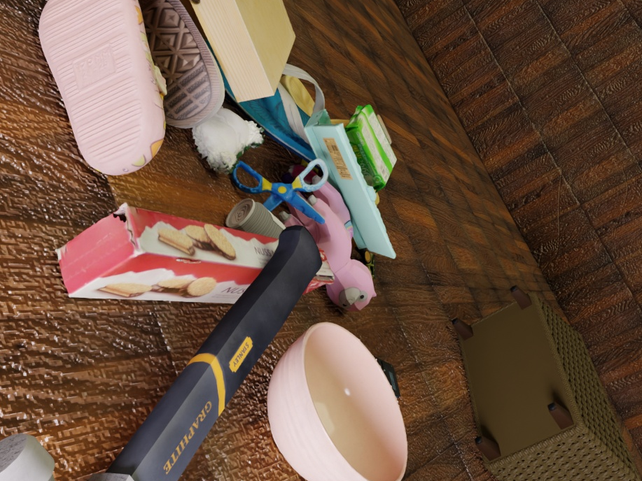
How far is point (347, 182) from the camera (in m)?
0.80
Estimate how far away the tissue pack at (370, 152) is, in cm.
96.2
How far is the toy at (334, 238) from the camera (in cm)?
79.0
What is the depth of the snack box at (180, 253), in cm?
54.7
